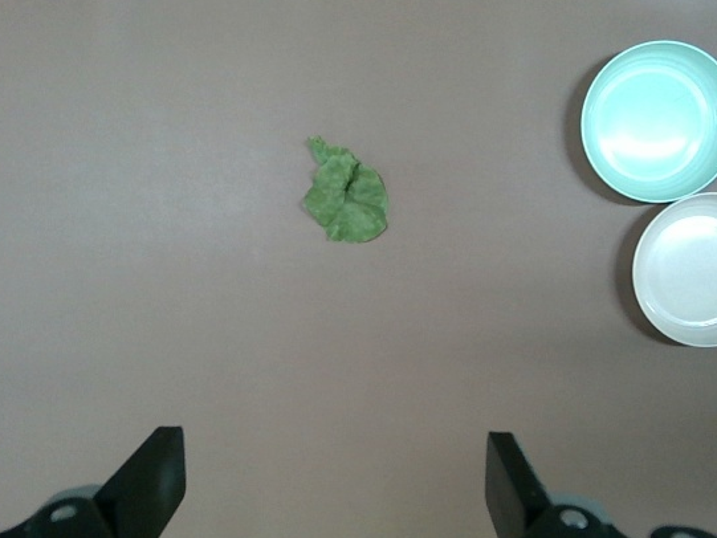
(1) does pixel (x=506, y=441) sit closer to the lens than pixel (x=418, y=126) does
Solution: Yes
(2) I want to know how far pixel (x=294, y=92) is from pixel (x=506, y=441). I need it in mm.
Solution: 596 millimetres
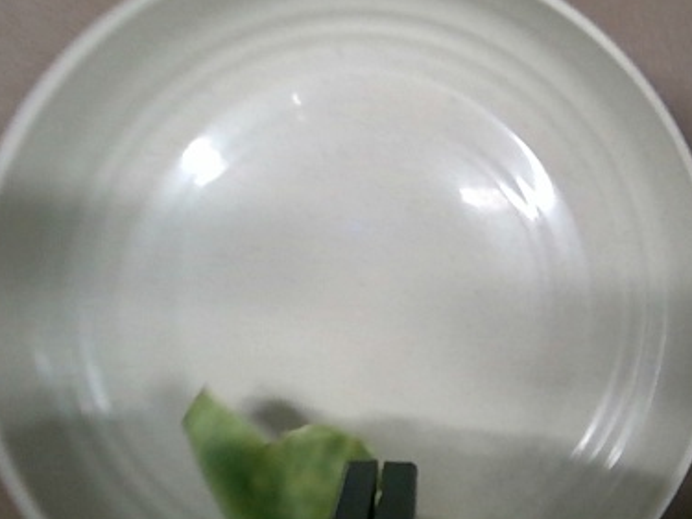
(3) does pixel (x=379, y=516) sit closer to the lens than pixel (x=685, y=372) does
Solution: Yes
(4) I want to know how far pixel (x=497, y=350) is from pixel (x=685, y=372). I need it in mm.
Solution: 51 millimetres
